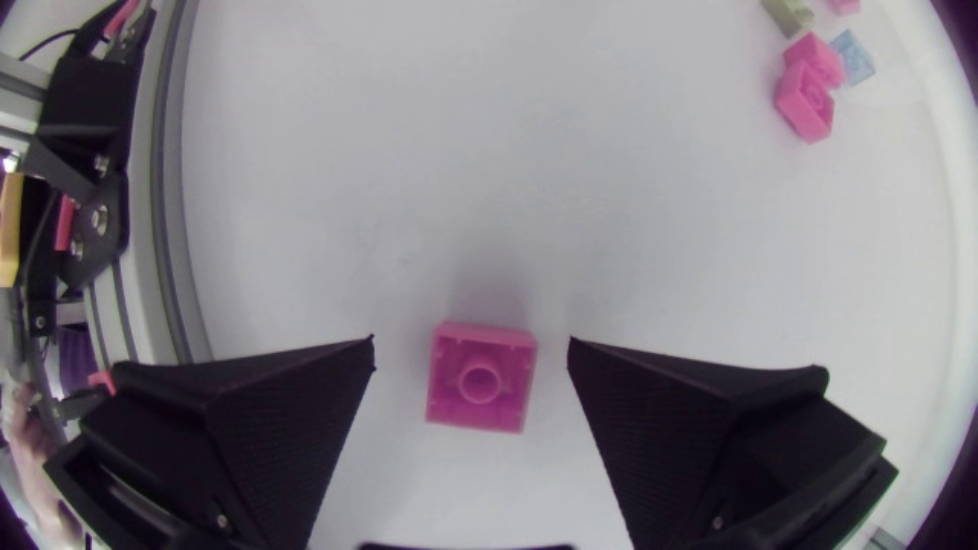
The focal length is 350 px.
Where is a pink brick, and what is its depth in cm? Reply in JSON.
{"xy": [483, 356], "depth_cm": 10.0}
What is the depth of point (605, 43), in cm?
12.4
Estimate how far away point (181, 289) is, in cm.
12.5
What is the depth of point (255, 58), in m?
0.133
